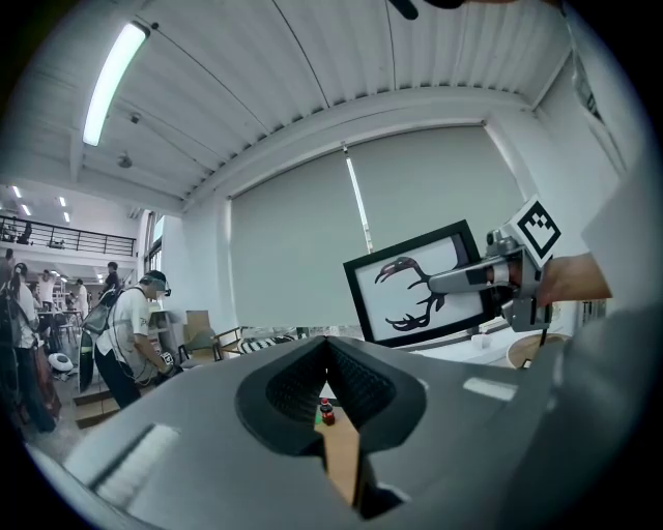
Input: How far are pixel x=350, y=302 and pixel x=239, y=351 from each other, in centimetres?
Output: 106.7
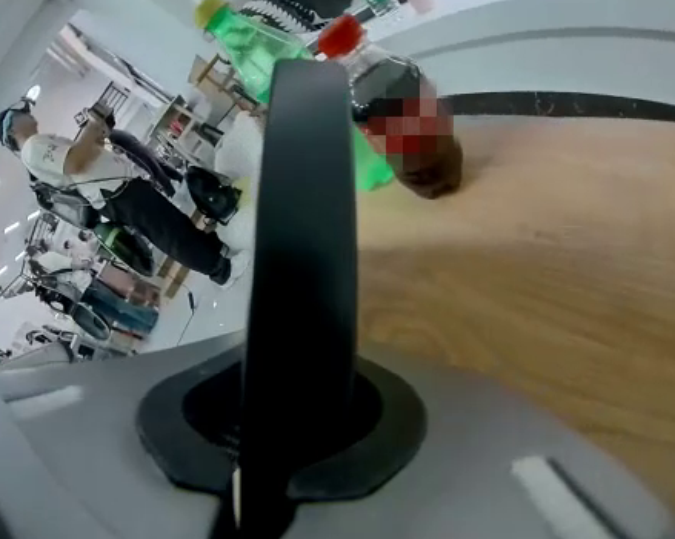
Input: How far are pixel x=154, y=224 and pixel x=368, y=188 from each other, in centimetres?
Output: 120.9
